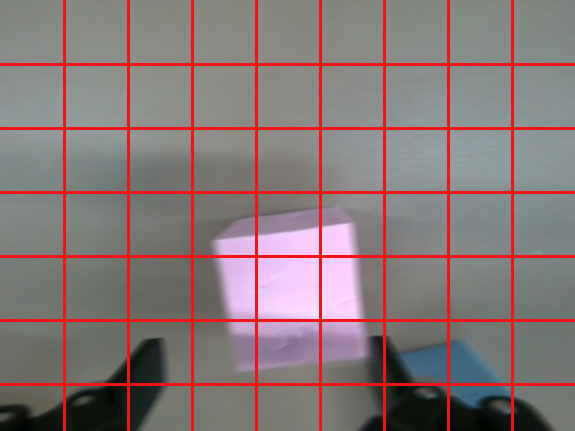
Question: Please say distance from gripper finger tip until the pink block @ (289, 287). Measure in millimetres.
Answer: ~32 millimeters.

